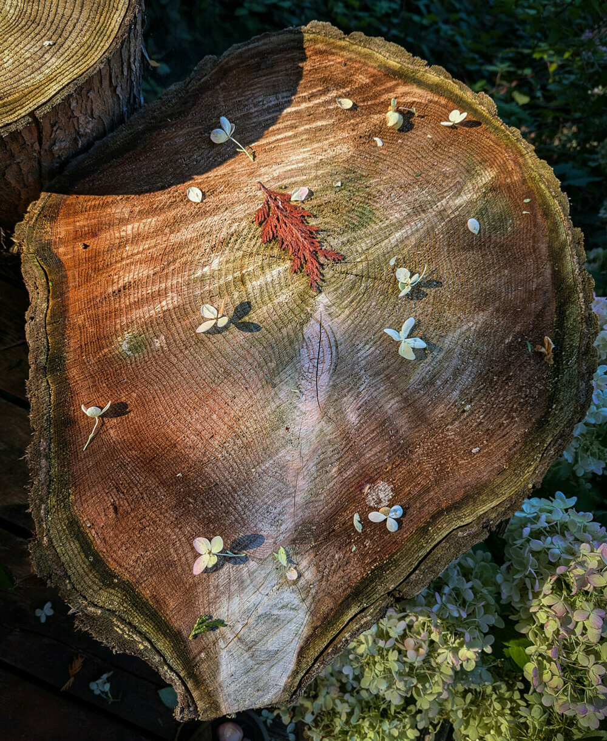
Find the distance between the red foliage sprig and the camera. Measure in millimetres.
407
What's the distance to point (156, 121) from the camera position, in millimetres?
455
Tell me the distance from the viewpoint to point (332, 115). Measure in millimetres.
456
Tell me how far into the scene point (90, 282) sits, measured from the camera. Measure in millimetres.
419
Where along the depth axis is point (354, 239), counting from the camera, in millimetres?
414
